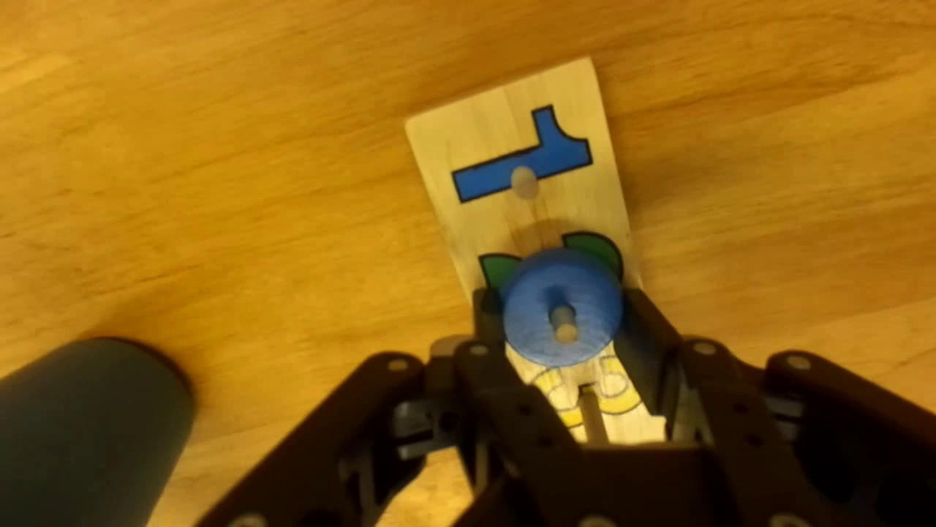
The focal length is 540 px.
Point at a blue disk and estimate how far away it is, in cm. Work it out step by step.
Pixel: (560, 277)
Edges: (503, 311), (622, 303)
Apparent size = sqrt((622 - 503)^2 + (311 - 303)^2) = 119 px
True size ≈ 3.4 cm
Depth = focal length * true size / apparent size = 540 * 3.4 / 119 = 15.4 cm
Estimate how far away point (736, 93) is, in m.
0.150
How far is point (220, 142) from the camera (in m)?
0.161
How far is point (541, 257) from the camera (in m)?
0.154
